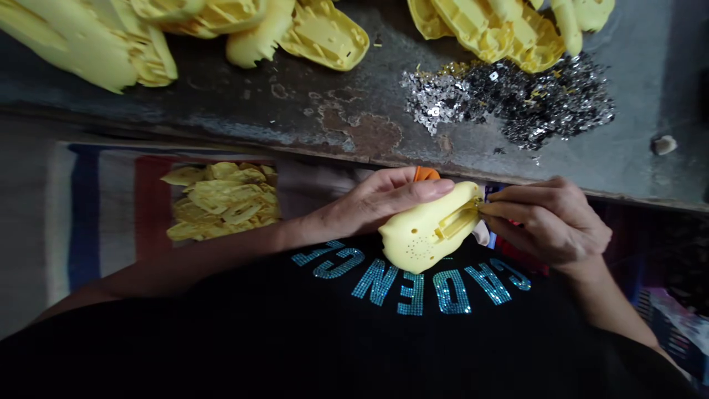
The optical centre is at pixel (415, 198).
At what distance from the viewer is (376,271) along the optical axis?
0.416ft

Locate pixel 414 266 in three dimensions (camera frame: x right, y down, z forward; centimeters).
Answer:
(-0.1, 6.7, 13.2)

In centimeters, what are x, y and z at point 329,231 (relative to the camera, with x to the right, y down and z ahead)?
(-6.8, 3.4, 14.0)

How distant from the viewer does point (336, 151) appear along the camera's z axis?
0.206 meters

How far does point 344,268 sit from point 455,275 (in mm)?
82

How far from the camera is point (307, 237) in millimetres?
144

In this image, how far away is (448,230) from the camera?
0.543ft

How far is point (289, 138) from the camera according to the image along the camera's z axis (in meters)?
0.198

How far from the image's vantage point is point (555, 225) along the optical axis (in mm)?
121

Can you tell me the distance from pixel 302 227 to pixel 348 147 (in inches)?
4.98

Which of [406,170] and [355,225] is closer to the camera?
[355,225]

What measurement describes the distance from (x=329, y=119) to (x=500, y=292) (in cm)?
27.5

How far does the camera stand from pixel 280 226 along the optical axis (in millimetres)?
152

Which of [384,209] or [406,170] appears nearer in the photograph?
[384,209]

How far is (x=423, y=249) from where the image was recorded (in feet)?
0.429

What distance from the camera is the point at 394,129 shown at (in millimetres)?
217

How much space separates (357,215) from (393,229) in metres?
0.031

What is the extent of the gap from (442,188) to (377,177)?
0.191 ft

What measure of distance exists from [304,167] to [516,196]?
0.381m

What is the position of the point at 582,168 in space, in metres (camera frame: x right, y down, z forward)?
(0.247, -0.057, 0.265)
